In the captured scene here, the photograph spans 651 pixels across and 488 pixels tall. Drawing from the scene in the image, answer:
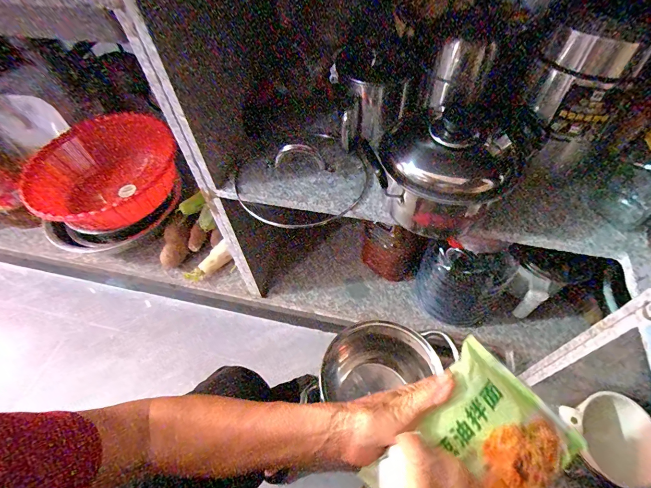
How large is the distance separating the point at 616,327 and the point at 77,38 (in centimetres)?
78.9

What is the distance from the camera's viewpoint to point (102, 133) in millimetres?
890

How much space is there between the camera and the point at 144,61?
0.379 metres

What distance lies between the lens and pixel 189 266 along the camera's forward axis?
2.846ft

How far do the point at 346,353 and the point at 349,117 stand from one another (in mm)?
486

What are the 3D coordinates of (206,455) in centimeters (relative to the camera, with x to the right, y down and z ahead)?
(-10.7, 19.0, 30.6)

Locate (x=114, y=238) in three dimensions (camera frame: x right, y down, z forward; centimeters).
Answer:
(-53.5, -1.4, 86.5)

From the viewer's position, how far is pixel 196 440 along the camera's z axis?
307 mm

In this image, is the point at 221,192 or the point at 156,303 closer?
the point at 221,192

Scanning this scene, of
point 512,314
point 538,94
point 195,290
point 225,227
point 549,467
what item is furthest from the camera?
point 195,290

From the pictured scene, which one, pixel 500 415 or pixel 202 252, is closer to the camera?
pixel 500 415

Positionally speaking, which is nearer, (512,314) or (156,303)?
(512,314)

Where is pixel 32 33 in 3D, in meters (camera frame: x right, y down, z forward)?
(-0.387, -0.278, 0.449)

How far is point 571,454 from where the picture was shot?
301mm

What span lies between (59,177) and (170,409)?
0.884 metres

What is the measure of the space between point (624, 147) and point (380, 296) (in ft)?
1.670

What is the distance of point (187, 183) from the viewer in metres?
0.893

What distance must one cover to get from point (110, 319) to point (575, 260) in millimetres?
1121

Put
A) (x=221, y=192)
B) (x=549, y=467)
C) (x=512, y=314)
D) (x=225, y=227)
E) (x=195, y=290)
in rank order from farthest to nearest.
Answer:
1. (x=195, y=290)
2. (x=512, y=314)
3. (x=225, y=227)
4. (x=221, y=192)
5. (x=549, y=467)

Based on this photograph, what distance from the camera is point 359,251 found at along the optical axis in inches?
32.81

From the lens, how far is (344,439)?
0.299m

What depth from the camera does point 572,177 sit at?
0.472m

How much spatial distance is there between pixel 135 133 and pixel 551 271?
1.037m
